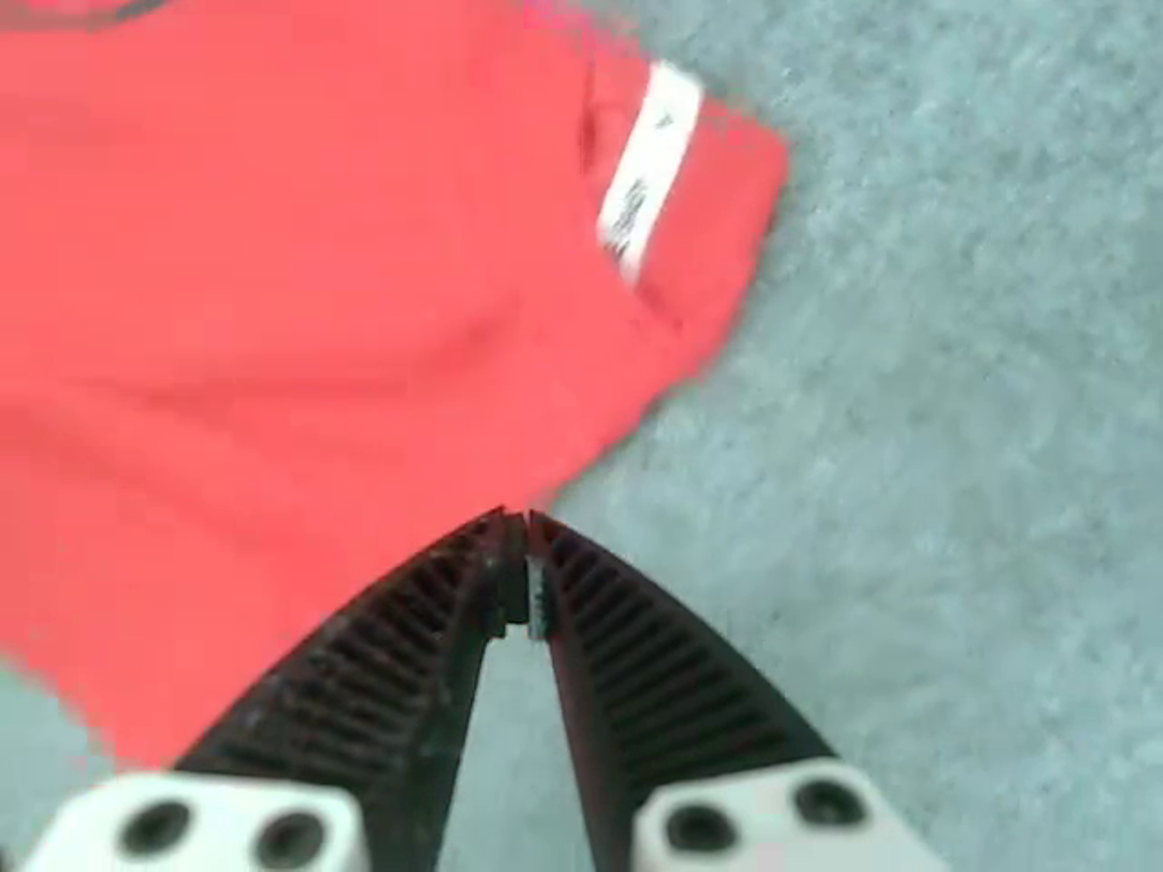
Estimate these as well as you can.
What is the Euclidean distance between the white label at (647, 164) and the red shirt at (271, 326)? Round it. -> 9 cm
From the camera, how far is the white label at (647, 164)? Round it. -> 17 cm
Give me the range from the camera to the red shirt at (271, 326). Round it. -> 18 cm
